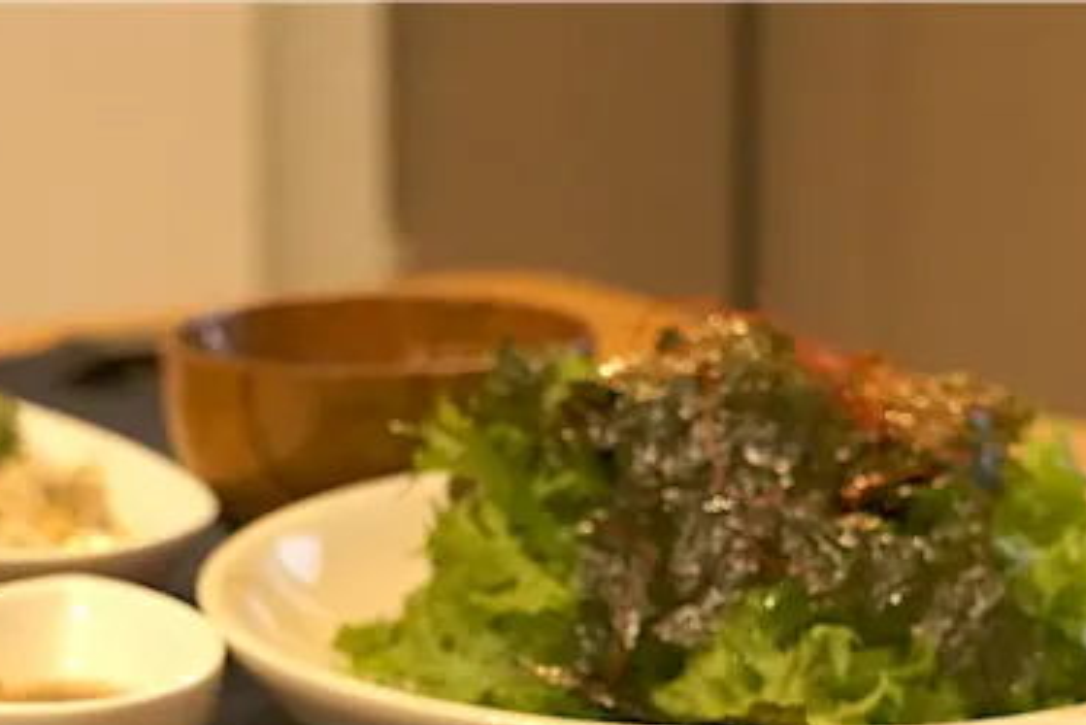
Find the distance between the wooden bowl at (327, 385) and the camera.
It's roughly 118 cm from the lens.
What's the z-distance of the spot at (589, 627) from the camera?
Estimated at 99 cm.
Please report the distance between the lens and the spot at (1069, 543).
Roughly 100 cm.
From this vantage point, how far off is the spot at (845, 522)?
Roughly 99 cm from the viewpoint.
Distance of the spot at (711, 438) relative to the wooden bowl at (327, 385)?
About 21 cm, straight-line.
